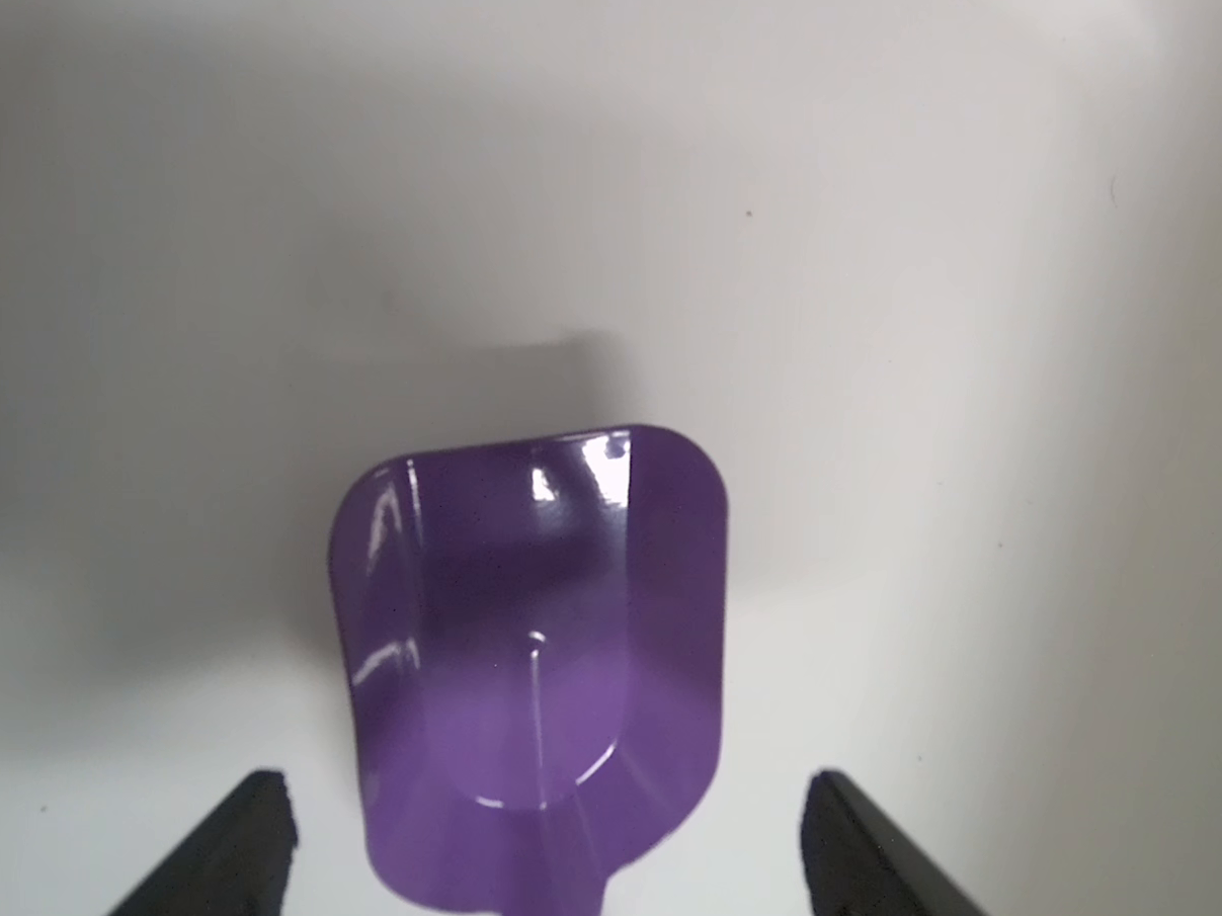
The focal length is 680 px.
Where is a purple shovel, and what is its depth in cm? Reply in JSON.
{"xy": [526, 565], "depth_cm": 12.6}
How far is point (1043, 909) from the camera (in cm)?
18.1
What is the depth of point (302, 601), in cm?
12.9
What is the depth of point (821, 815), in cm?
9.0
